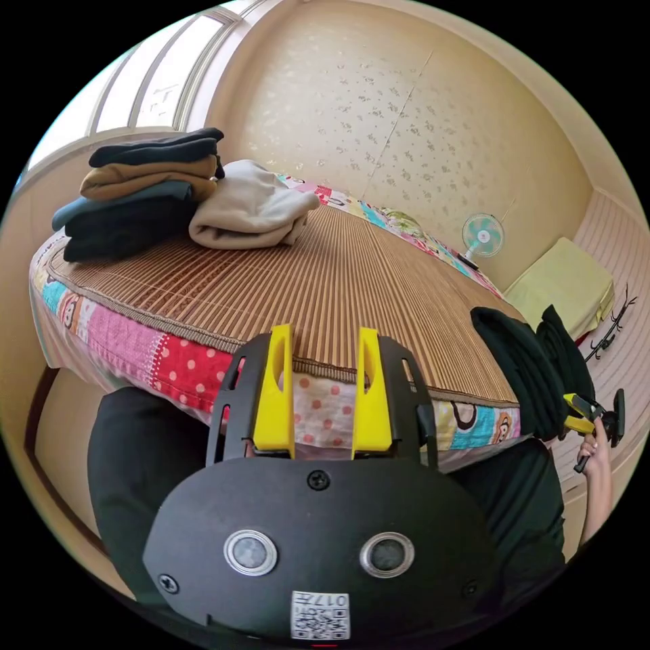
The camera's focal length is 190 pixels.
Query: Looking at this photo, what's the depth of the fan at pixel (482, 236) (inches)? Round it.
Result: It's 51 in away.
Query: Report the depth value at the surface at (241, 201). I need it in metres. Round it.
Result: 0.33 m, roughly.
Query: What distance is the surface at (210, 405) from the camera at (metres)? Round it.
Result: About 0.16 m from the camera.
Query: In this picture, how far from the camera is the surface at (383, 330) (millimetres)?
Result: Estimated at 295 mm.
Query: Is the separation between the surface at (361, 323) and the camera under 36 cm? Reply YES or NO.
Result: YES
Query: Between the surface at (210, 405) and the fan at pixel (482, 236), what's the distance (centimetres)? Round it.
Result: About 214 cm, straight-line.
